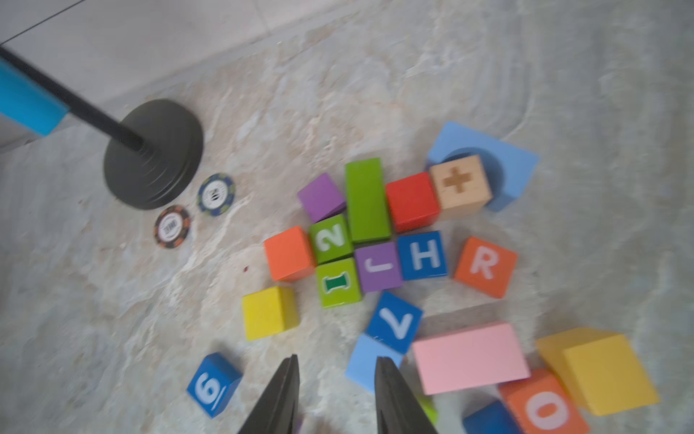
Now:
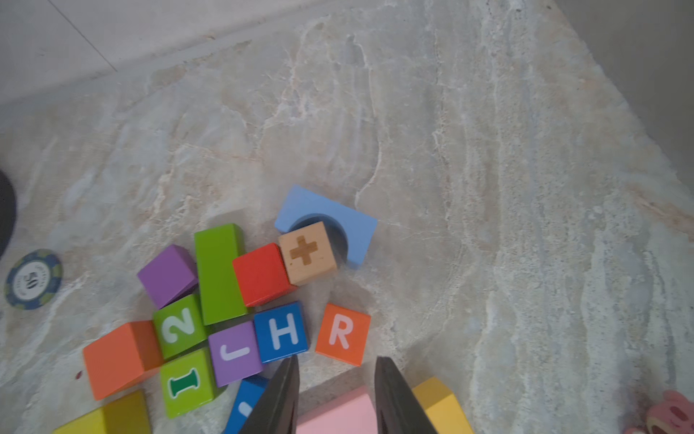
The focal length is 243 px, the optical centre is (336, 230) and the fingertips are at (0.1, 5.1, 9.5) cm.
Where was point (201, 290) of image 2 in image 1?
[349, 212]
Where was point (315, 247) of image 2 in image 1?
[469, 178]
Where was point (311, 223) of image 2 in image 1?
[465, 156]
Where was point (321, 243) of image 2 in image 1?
[475, 175]
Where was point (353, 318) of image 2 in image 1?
[498, 252]
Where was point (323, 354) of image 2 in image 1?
[461, 283]
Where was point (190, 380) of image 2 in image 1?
[341, 281]
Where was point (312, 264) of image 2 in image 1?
[466, 193]
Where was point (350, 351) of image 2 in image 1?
[493, 282]
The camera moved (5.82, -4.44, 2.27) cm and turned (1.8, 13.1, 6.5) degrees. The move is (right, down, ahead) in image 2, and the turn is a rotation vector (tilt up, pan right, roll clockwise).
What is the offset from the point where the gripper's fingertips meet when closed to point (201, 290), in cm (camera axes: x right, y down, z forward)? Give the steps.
In image 1: (349, 212)
Lens distortion: small
With the camera's turn undone = (349, 212) rotated by (-1.8, -13.1, -6.5) degrees = (291, 221)
Shift in x = 291 − 201 = 90 px
Pixels from centre = 291 − 336 = -45 px
Depth = (focal length × move right − pixels from centre × move ahead) / shift = (243 × 5.82 − (-45) × 2.27) / 90 = (1414.26 − (-102.15)) / 90 = 1516.41 / 90 = 16.8 cm
Right of the camera ≈ -9.3 cm
Down from the camera ≈ 3.9 cm
Offset = (right, down, depth) − fingertips = (-9.3, 3.9, 16.8) − (0.1, 5.1, 9.5) = (-9.4, -1.2, 7.3) cm
Would closing now pinch that exact spot? no
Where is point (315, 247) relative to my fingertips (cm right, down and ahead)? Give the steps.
In image 1: (469, 178)
Lens distortion: small
With the camera's turn undone = (469, 178) rotated by (-1.8, -13.1, -6.5) degrees = (398, 180)
Shift in x = 398 − 315 = 83 px
Pixels from centre = 398 − 336 = 62 px
Depth = (focal length × move right − pixels from centre × move ahead) / shift = (243 × 5.82 − 62 × 2.27) / 83 = (1414.26 − 140.74) / 83 = 1273.52 / 83 = 15.3 cm
Right of the camera = (x − centre x) × depth / focal length = (315 − 336) × 15.3 / 243 = -1.3 cm
Down from the camera = (y − centre y) × depth / focal length = (247 − 230) × 15.3 / 243 = 1.1 cm
Offset = (right, down, depth) − fingertips = (-1.3, 1.1, 15.3) − (0.1, 5.1, 9.5) = (-1.4, -4.0, 5.8) cm
Would closing now pinch that exact spot? no
